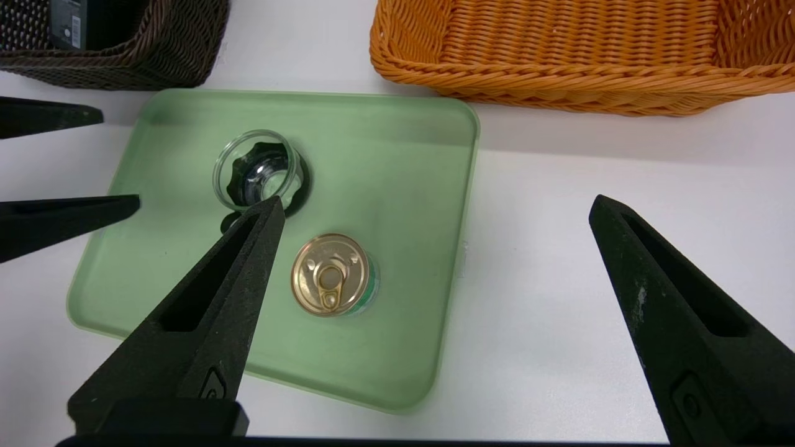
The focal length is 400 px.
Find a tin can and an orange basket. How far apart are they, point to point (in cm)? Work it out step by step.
Tin can: pixel (335, 274), depth ≈ 31.6 cm
Orange basket: pixel (600, 38), depth ≈ 35.3 cm
Gap across the image ≈ 30.5 cm
Depth gap = 35.3 - 31.6 = 3.7 cm
Total distance = sqrt(gap across the image^2 + depth gap^2) = sqrt(30.5^2 + 3.7^2) = 30.7 cm
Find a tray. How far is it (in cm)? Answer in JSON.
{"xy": [387, 146], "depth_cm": 37.7}
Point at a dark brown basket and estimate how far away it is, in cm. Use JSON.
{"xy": [164, 59], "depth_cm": 39.1}
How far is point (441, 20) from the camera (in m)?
0.387
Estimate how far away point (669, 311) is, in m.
0.080
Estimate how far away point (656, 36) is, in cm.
34.0
